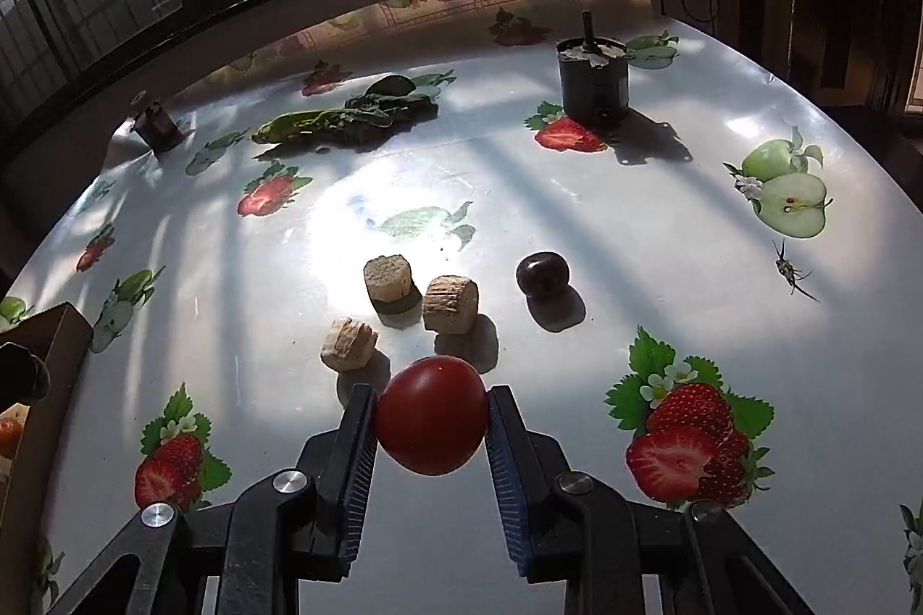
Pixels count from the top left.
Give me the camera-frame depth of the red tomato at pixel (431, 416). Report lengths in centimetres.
I'd say 10.1 cm.

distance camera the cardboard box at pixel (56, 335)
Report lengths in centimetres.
26.1 cm from the camera.

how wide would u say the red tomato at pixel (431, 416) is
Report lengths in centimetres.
It's about 2.7 cm across.

